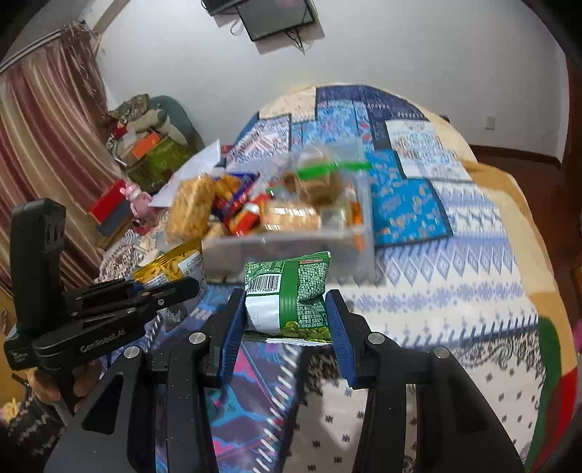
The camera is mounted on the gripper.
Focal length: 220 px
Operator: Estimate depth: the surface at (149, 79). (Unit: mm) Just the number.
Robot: 1241
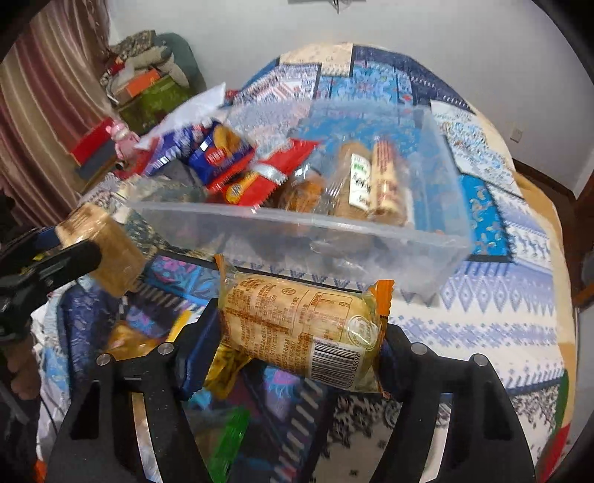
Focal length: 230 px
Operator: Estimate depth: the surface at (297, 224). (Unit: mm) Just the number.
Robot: 119
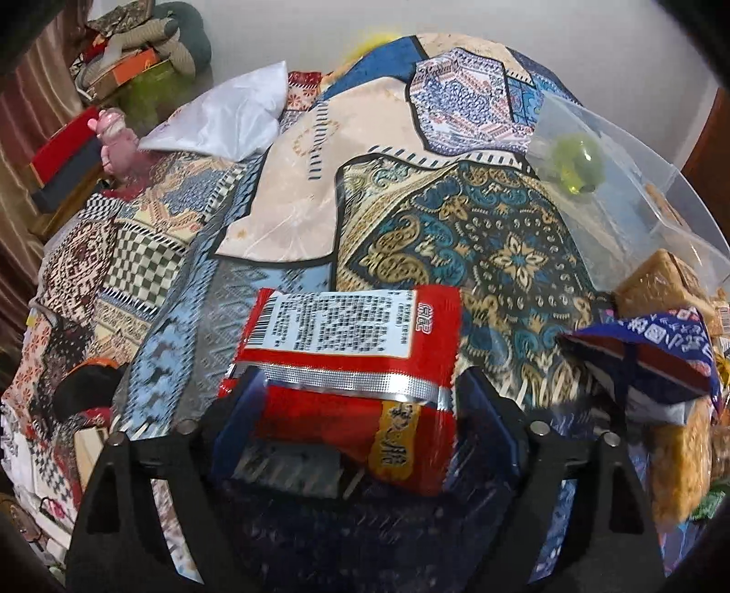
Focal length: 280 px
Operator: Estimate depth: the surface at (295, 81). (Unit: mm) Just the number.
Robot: 590
